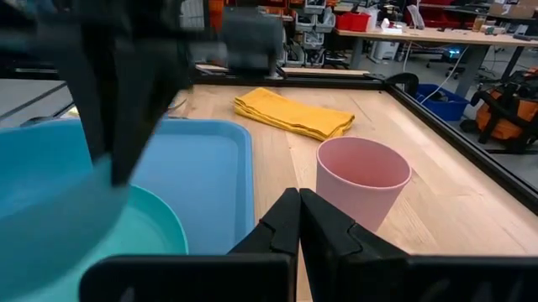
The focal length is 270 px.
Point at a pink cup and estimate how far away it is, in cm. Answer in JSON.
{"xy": [363, 170], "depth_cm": 27.6}
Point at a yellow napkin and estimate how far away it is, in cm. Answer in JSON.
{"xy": [320, 122], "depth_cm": 50.9}
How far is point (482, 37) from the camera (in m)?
2.446
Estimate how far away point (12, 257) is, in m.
0.110
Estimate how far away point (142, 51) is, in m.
0.136
